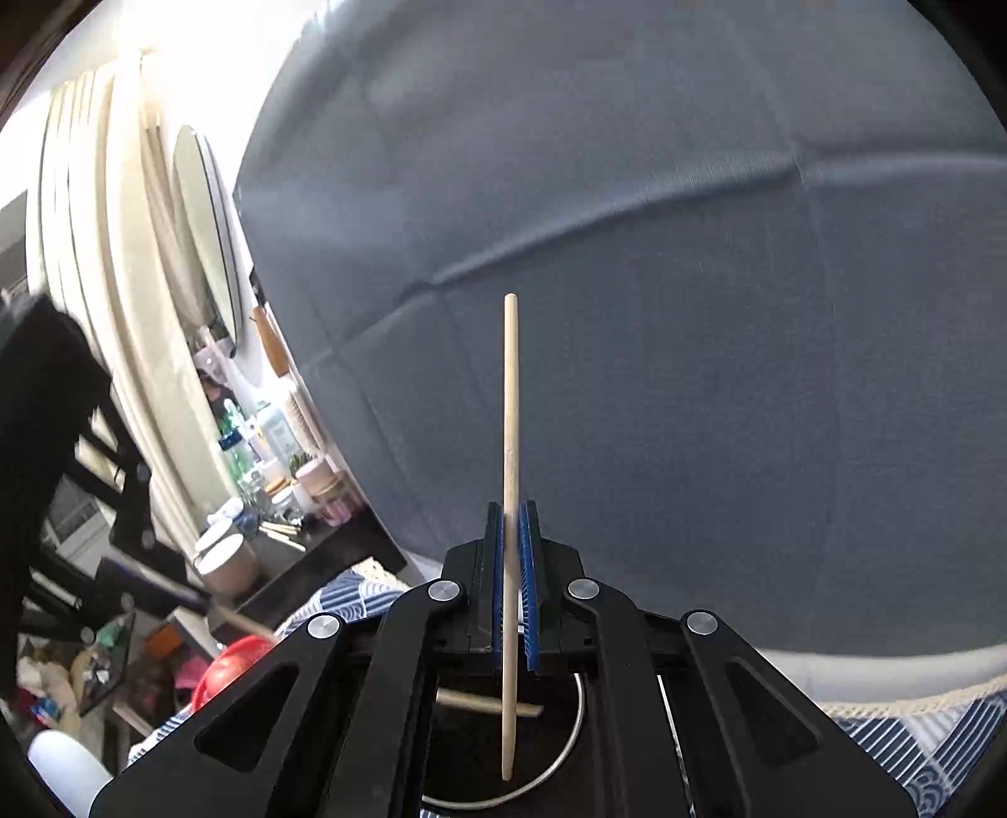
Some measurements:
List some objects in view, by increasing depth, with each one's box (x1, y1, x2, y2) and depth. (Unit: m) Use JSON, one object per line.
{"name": "clear plastic bottle", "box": [254, 403, 302, 473], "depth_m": 0.622}
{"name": "clear plastic bottle", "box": [218, 429, 257, 488], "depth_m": 0.823}

